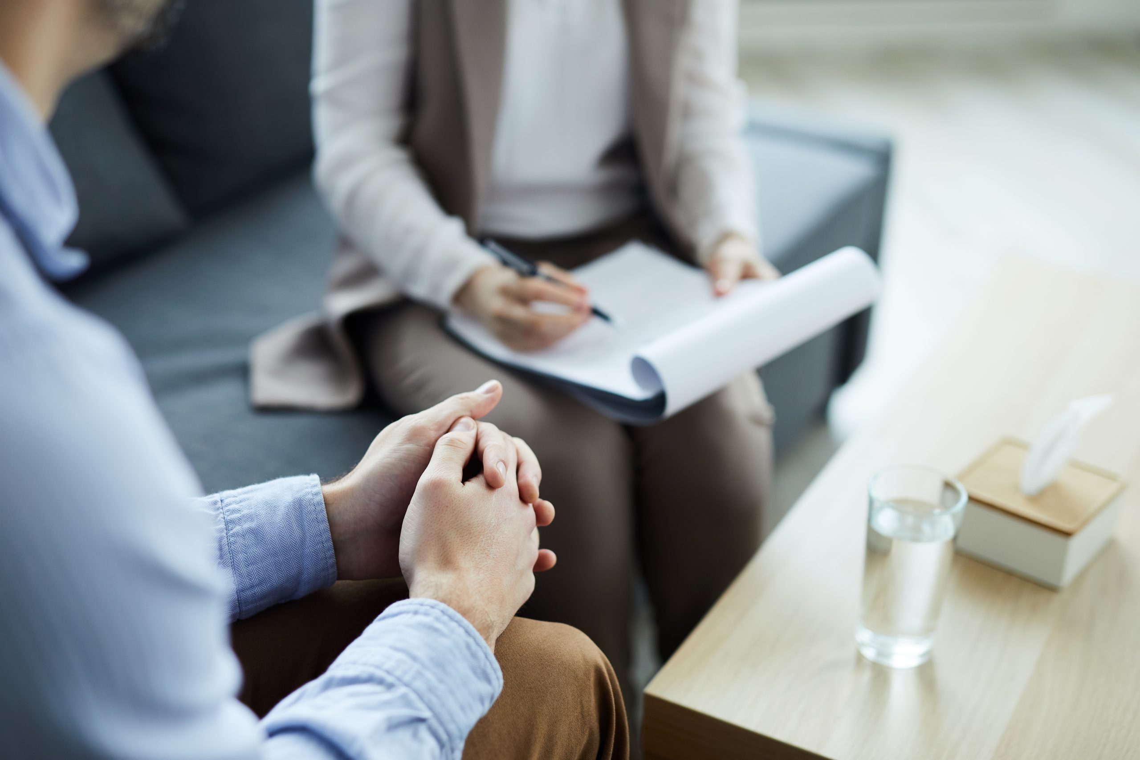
[request] Exceeds 6 centimetres in width: the white tissue box at (1036, 518)?
[reply] Yes.
[request] Longest visible extent of the clear glass at (908, 561) (cm)? Use a full sentence.
[reply] Physically, the clear glass at (908, 561) is about 13.9 centimetres in length.
[request] How far should the jaws open to grab the clear glass at (908, 561) (cm)? Tell me briefly.
[reply] In reality, the clear glass at (908, 561) is 5.8 centimetres wide.
[request] Need depth of the wooden tissue box lid at (1051, 500) from the camera. I need it in cm. Use a full sentence.
[reply] The wooden tissue box lid at (1051, 500) has a depth from the camera of 115.2 centimetres.
[request] What's the distance to the white tissue box at (1036, 518) from the camera position (cm)? Use a full sentence.
[reply] From where the picture was taken, the white tissue box at (1036, 518) is about 112.6 centimetres away.
